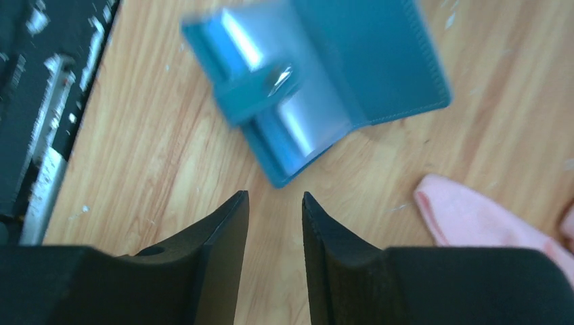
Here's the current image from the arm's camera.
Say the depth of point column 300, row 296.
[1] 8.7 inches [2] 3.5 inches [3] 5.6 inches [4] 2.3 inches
[1] 8.7 inches
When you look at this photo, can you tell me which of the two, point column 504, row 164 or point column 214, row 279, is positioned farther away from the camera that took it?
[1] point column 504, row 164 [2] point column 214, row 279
[1] point column 504, row 164
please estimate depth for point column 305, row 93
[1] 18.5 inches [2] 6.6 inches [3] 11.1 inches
[2] 6.6 inches
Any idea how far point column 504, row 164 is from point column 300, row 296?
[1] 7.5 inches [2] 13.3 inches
[1] 7.5 inches
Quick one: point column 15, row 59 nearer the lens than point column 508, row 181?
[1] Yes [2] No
[1] Yes
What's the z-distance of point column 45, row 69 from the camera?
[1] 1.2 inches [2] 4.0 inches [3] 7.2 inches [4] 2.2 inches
[3] 7.2 inches
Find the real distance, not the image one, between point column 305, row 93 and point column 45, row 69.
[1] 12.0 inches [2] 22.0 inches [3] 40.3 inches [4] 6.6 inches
[4] 6.6 inches
